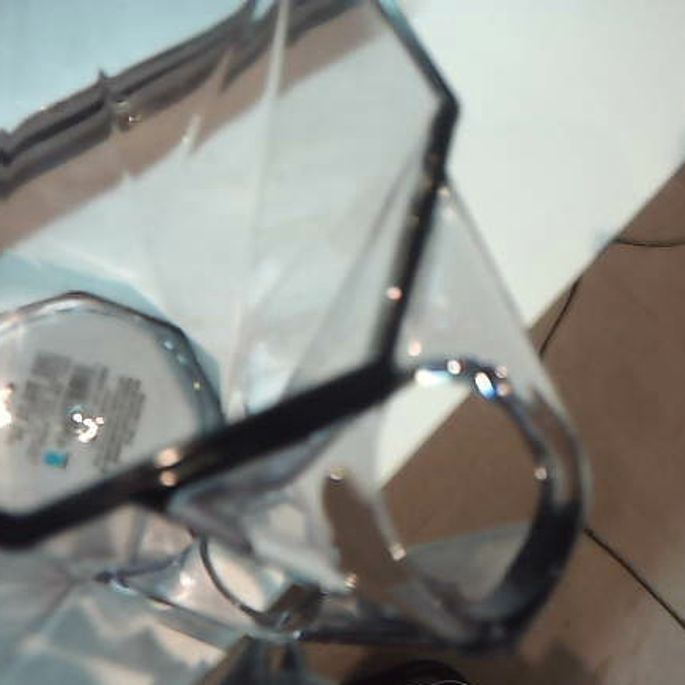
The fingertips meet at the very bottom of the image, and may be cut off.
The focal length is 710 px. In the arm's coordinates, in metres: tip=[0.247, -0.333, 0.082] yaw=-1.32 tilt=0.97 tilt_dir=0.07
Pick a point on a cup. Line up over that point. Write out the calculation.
Cup: pixel (301, 238)
Spot straight below the gripper: (227, 683)
Offset right in the image ≈ 0.009 m
Offset up in the image ≈ 0.106 m
Image right, in the arm's axes = (cos(yaw), sin(yaw)) = (cos(-1.32), sin(-1.32)) = (0.248, -0.969)
Image up, in the arm's axes = (-sin(yaw), cos(yaw)) = (0.969, 0.248)
Move = offset right × image right + offset up × image up = 0.009 × (0.248, -0.969) + 0.106 × (0.969, 0.248) = (0.105, 0.018) m
Target = tip + move = (0.247, -0.333) + (0.105, 0.018) = (0.352, -0.315) m
Distance to move = √(0.105² + 0.018²) = 0.107 m
Lined up before moving (within 0.02 m)? 0.107 ≥ 0.02, so no
